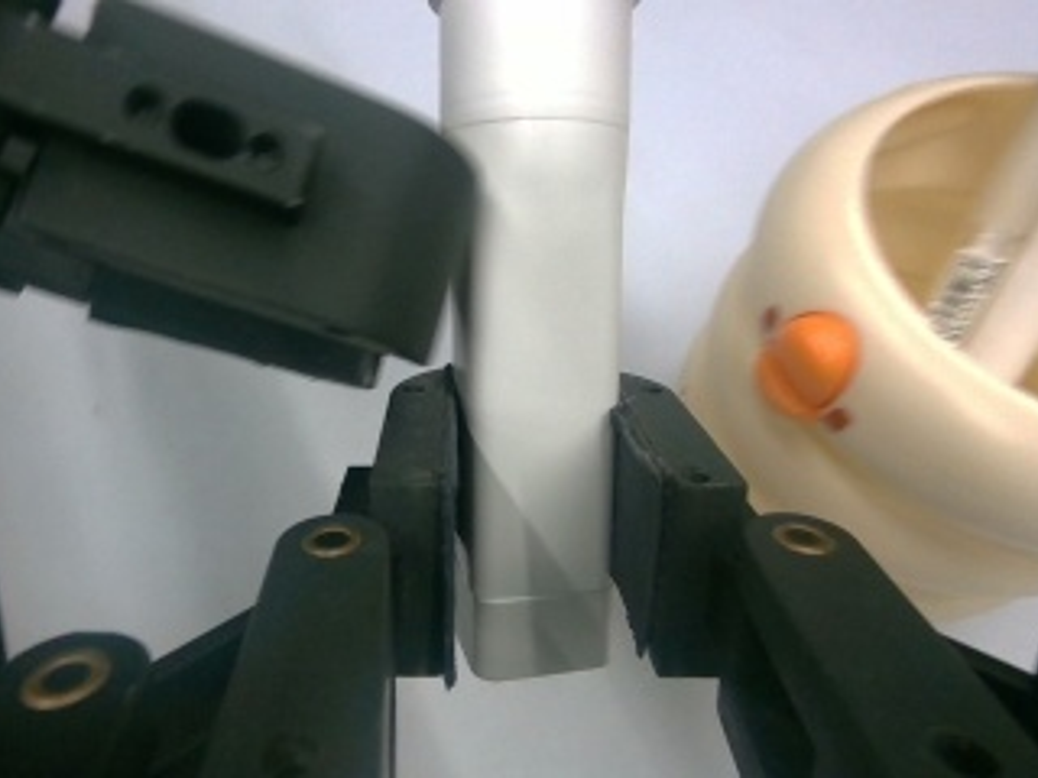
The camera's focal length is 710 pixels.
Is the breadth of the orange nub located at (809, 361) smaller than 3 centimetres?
Yes
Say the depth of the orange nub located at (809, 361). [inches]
Approximately 4.8 inches
